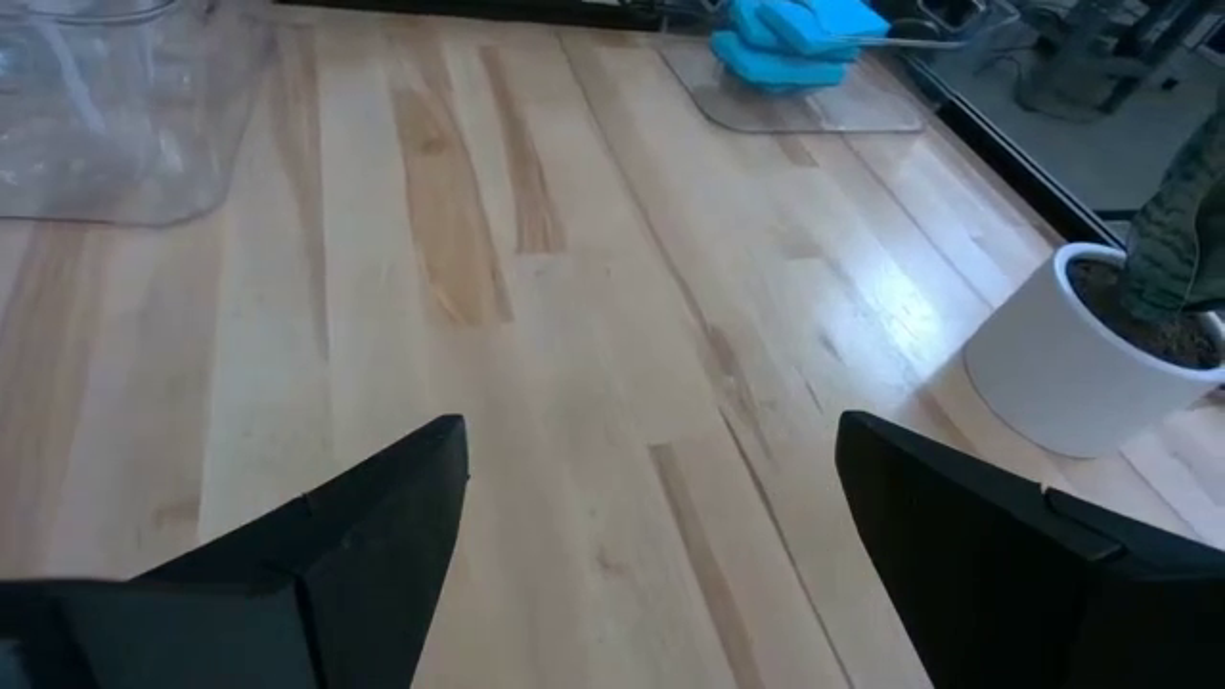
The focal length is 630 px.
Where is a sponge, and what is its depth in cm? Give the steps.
Pixel: (772, 69)
Edge pixels: (712, 49), (833, 84)
Apparent size = √((833 − 712)² + (84 − 49)²) = 126 px
Physical size ≈ 10.7 cm
Distance = focal length × physical size ÷ apparent size = 630 × 10.7 ÷ 126 = 53.5 cm
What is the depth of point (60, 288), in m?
0.267
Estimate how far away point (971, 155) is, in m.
0.535
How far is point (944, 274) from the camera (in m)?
0.415
